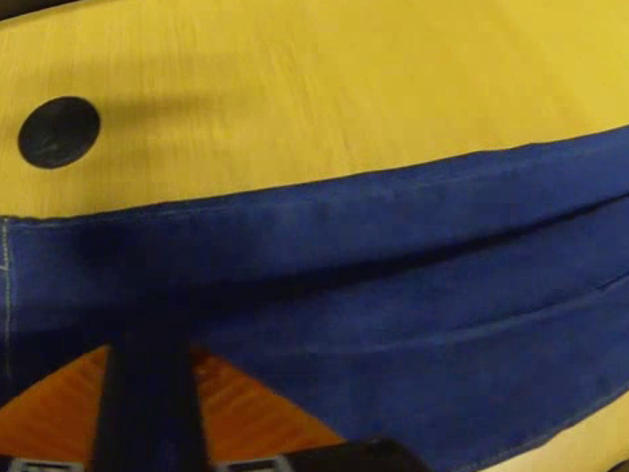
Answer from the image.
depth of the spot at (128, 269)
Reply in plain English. Looking through the camera, the spot at (128, 269) is about 18.2 cm away.
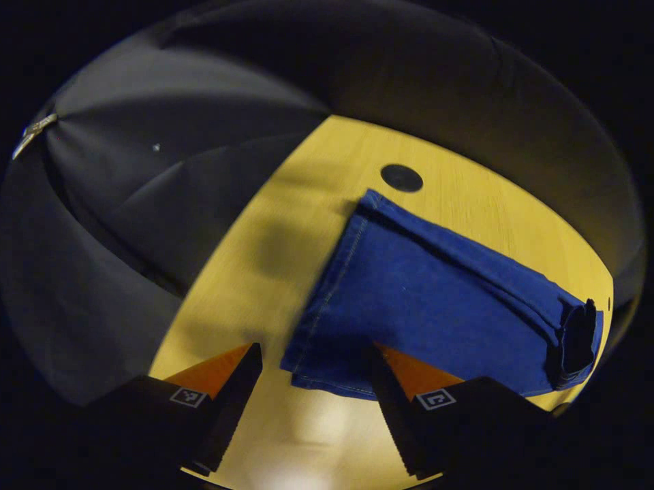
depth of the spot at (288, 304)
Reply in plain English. Looking through the camera, the spot at (288, 304) is about 16.9 cm away.
